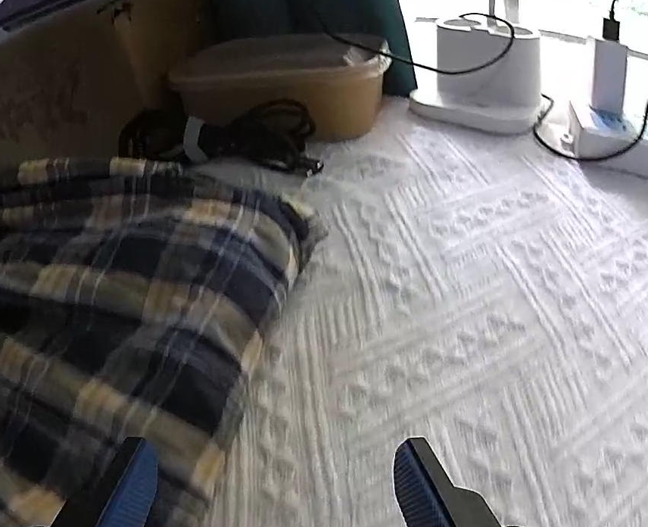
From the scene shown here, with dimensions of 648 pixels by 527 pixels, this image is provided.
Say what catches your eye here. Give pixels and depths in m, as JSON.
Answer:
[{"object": "white textured cloth", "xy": [544, 378], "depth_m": 0.162}]

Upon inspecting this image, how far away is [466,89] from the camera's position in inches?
13.75

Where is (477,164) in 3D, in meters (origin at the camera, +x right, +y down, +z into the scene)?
(0.100, -0.066, 0.290)

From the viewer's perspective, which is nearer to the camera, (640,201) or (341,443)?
(341,443)

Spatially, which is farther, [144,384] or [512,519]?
[144,384]

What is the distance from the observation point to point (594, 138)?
274mm

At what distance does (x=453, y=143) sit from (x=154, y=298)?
237 millimetres

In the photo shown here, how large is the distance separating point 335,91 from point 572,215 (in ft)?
0.556

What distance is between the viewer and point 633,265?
20.4 cm

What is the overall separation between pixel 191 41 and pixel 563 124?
12.50 inches

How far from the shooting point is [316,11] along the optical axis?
36.2 cm

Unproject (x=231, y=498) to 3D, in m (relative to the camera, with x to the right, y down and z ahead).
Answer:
(-0.030, 0.078, 0.139)

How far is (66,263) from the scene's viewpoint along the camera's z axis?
0.560 feet

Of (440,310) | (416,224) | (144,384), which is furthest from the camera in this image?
(416,224)

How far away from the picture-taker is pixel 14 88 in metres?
0.328

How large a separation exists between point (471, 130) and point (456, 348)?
21.2cm

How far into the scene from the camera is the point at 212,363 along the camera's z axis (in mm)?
151

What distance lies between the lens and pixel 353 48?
12.78 inches
